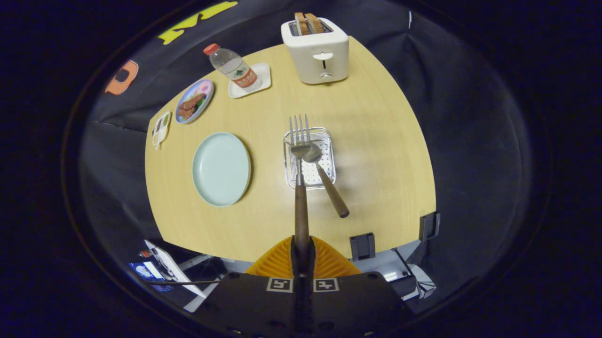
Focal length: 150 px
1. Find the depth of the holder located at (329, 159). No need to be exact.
~30cm
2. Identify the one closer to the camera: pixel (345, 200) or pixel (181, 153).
pixel (345, 200)
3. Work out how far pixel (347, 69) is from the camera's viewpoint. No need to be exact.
~26cm
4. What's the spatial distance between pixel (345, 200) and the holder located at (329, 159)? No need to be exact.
~10cm
